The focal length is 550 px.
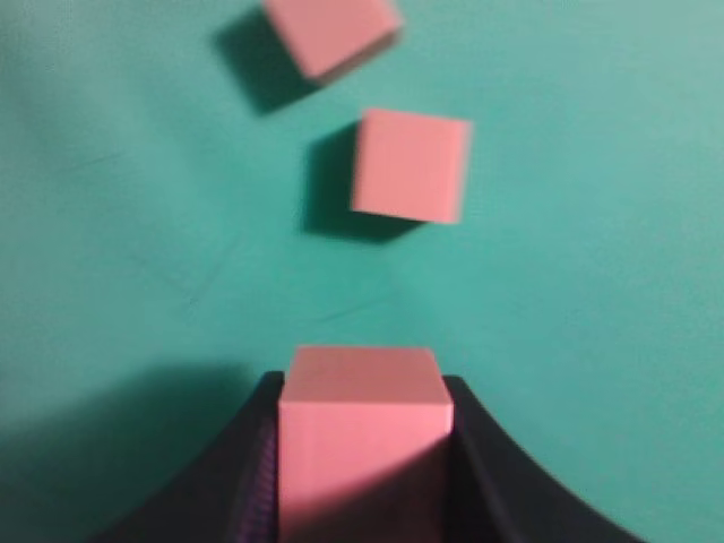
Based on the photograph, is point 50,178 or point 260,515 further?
point 50,178

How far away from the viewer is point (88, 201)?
0.655 ft

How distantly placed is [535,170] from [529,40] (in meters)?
0.042

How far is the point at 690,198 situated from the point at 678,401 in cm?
7.4

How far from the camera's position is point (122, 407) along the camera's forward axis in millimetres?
217

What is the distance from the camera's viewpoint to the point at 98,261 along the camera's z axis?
205 mm

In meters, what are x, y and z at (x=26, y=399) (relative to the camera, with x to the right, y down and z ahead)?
(-0.132, 0.058, 0.218)

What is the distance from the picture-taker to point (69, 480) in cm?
22.5

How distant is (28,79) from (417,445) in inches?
7.18

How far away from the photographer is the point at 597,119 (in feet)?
0.602

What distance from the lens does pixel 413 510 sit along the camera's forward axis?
0.097 metres

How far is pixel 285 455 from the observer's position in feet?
0.305

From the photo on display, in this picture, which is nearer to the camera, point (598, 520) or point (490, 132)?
point (598, 520)

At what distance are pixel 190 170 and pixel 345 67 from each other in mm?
66

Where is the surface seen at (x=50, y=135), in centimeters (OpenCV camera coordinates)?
(-10.9, -4.0, 19.5)

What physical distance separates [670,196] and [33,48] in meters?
0.221

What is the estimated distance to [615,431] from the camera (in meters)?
0.206

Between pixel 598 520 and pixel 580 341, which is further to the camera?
pixel 580 341

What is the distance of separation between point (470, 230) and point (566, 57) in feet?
0.208

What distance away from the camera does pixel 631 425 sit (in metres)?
0.206

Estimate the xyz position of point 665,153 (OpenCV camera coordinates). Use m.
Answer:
(0.100, -0.032, 0.185)
